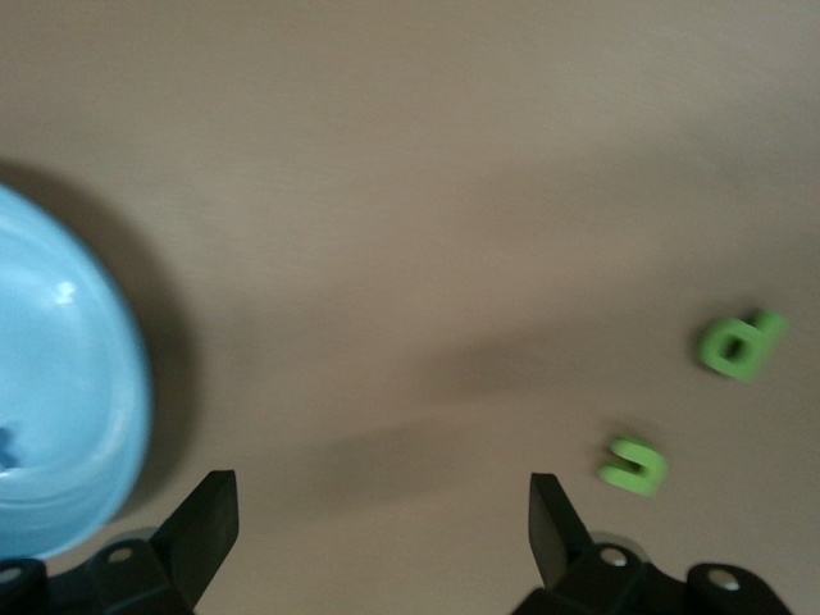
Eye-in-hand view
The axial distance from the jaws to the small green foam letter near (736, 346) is 2.4 in.
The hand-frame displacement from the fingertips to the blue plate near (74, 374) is 6.2 in left, 1.0 in up and 3.2 in forward.
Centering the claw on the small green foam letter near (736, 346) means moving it 6.1 in right and 1.7 in up.
